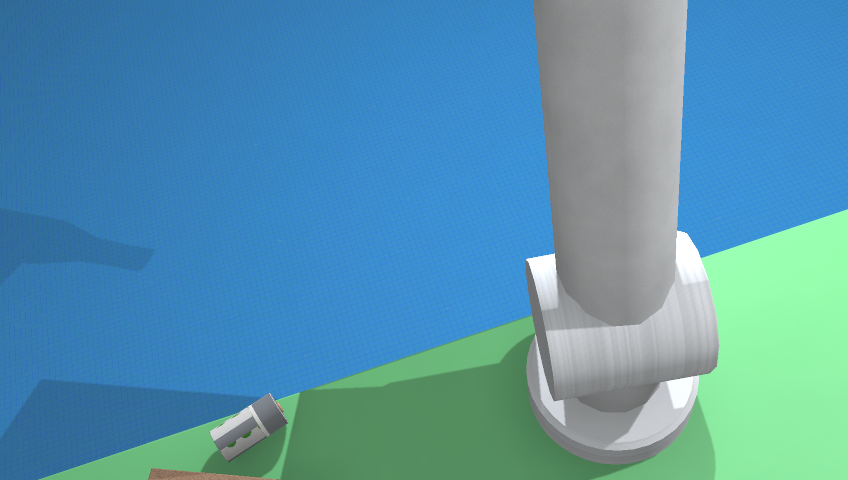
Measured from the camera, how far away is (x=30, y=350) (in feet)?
4.818

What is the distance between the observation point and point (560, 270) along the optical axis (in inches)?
19.40

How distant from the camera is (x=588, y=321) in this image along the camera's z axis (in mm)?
489

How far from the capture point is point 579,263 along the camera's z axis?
46.6cm

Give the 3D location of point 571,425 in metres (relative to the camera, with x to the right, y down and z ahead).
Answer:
(0.097, 0.122, 0.572)

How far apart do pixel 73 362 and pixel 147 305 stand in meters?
0.149

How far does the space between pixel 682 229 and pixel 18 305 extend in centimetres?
114.5

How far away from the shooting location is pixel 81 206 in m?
1.631

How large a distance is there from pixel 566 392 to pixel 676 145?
0.165 meters

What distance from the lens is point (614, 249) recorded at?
44.8cm

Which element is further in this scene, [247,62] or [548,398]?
[247,62]

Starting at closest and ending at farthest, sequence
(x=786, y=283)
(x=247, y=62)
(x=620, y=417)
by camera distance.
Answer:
(x=620, y=417) → (x=786, y=283) → (x=247, y=62)

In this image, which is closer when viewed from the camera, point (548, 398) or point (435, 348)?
point (548, 398)

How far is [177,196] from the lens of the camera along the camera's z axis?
5.288 ft

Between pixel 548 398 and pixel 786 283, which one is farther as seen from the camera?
pixel 786 283

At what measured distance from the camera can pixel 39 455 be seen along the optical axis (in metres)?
1.358

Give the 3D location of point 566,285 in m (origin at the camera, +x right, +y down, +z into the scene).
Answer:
(0.080, 0.026, 0.491)

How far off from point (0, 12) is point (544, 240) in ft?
4.553

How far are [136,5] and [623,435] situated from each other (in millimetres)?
1700

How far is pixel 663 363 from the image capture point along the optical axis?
19.60 inches

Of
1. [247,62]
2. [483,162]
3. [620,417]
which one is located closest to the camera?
[620,417]

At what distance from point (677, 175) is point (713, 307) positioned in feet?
0.305

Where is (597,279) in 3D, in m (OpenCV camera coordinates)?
(0.093, 0.021, 0.467)
